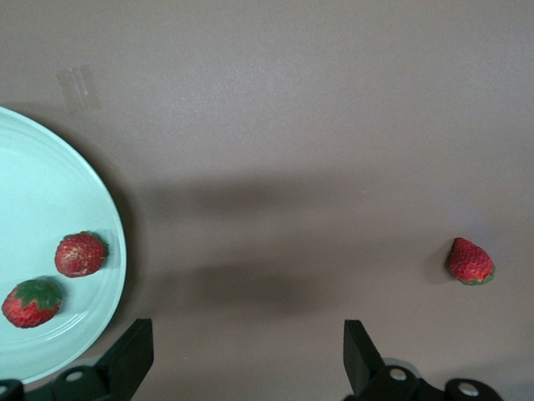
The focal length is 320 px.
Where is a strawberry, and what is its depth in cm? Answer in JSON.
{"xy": [32, 304], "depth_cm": 21.5}
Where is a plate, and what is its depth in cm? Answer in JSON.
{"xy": [54, 196], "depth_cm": 22.7}
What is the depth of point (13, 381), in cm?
10.0
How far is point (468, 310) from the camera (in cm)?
28.7
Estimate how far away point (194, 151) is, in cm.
23.7
